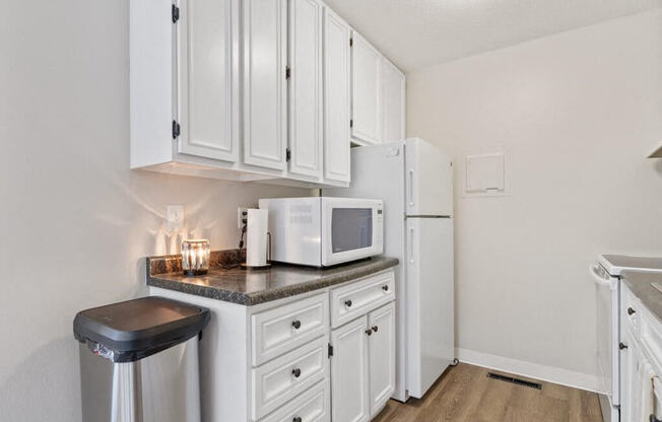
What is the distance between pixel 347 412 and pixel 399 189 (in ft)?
4.14

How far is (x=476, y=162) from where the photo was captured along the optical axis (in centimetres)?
269

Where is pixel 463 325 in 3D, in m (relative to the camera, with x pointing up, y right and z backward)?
(-0.92, 1.06, -2.75)

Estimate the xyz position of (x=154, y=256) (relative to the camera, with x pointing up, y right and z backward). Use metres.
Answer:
(-0.20, -0.78, -1.52)

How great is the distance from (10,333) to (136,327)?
1.59 feet

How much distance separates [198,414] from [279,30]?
5.54ft

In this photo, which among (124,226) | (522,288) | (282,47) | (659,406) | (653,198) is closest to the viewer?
(659,406)

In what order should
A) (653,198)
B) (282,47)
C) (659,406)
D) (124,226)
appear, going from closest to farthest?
(659,406) < (124,226) < (282,47) < (653,198)

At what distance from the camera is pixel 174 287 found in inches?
53.9

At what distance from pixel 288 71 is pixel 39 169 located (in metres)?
1.13

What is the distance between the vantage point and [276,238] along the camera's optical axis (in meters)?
1.81

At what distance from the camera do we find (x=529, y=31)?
94.4 inches

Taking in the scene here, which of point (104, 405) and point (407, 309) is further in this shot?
point (407, 309)

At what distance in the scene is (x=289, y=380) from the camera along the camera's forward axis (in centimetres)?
131

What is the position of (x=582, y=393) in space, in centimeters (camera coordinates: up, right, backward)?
(-121, 166, -227)

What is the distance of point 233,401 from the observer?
1.20 meters

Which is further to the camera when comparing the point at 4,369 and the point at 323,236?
the point at 323,236

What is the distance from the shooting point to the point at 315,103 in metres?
1.92

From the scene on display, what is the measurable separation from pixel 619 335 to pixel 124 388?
1984 millimetres

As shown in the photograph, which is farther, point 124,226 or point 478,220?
point 478,220

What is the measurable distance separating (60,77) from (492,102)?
8.77 feet

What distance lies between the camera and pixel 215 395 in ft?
4.13

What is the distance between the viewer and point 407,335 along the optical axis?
7.06 ft
